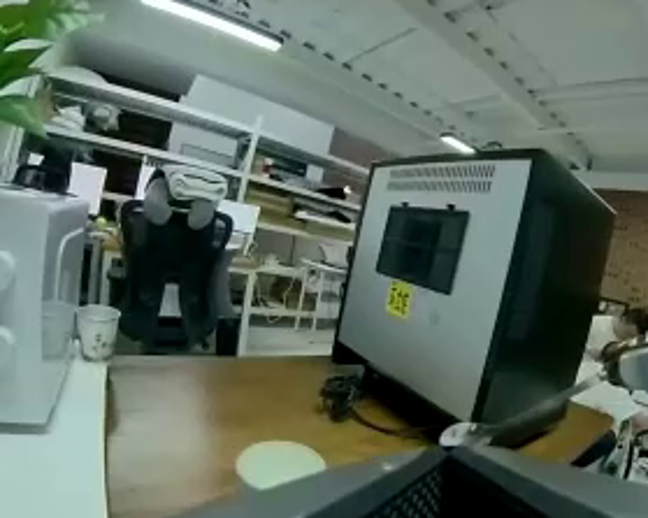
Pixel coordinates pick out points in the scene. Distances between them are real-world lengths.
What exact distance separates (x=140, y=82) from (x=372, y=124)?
281.2 cm

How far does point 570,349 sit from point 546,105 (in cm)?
361.7

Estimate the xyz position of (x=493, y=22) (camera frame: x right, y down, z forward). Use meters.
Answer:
(1.182, -1.889, 2.230)

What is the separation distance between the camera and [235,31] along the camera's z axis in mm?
2627

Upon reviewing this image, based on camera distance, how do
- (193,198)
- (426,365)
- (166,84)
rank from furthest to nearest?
(166,84), (193,198), (426,365)

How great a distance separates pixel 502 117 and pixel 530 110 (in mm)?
572

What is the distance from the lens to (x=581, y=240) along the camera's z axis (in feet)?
1.580

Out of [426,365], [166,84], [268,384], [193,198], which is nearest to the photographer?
[426,365]

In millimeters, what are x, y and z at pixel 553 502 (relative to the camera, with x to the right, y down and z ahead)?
(47, 55, 55)

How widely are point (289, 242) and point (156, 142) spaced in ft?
6.691

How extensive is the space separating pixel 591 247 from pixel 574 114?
3.597m

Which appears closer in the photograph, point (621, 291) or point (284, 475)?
point (284, 475)

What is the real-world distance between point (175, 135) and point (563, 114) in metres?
4.367

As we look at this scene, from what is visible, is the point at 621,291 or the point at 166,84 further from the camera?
the point at 166,84

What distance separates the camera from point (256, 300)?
3.586 metres

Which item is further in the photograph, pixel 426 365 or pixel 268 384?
pixel 268 384

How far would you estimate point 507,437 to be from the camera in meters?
0.468

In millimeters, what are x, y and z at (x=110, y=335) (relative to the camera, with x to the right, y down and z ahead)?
(-366, 121, 581)

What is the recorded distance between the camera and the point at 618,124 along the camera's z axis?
269.6 centimetres

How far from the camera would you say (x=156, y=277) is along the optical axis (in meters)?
1.681

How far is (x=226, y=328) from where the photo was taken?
2580 mm

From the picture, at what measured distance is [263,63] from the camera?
375.1 centimetres

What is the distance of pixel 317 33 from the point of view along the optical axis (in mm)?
3242
